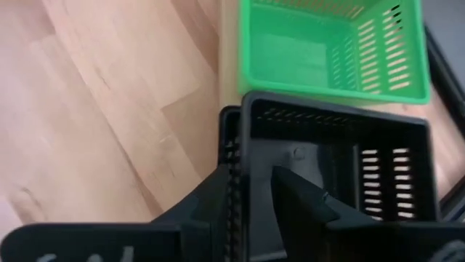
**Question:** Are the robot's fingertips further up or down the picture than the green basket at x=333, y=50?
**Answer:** down

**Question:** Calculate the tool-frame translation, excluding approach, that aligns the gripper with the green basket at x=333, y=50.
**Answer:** right 10.5 centimeters, up 4.8 centimeters

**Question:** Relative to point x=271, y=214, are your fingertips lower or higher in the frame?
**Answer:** higher

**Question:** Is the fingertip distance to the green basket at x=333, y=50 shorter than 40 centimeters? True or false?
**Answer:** true

